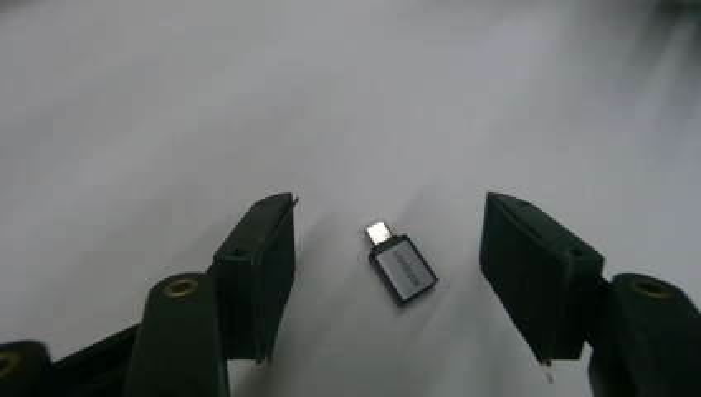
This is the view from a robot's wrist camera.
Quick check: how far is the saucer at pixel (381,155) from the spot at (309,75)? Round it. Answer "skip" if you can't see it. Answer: skip
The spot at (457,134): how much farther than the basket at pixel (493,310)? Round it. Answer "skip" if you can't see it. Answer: skip
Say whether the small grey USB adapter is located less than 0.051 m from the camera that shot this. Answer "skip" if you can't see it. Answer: no
